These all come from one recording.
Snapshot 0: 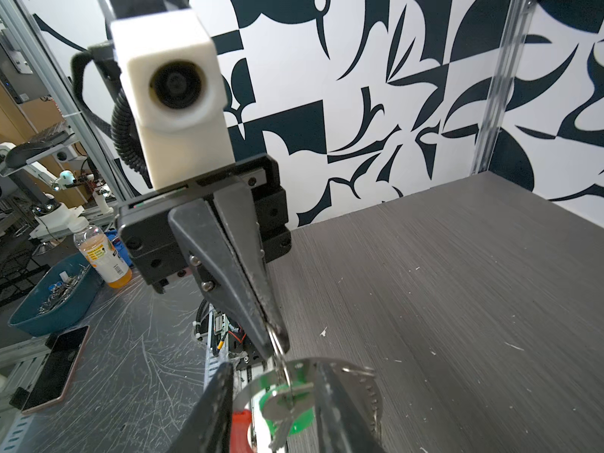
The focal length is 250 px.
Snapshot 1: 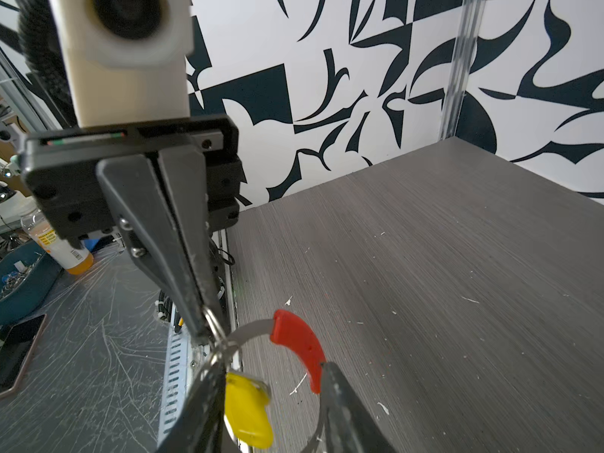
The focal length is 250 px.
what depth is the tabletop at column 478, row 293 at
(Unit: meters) 0.436
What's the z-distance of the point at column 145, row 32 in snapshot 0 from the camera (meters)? 0.092
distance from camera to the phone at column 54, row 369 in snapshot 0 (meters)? 0.477
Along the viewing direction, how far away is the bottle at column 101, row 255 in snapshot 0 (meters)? 0.590
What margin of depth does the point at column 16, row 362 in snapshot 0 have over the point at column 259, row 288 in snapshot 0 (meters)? 0.395
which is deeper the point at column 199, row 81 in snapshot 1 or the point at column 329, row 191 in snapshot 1 point at column 329, row 191 in snapshot 1
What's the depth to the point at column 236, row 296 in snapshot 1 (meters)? 0.493
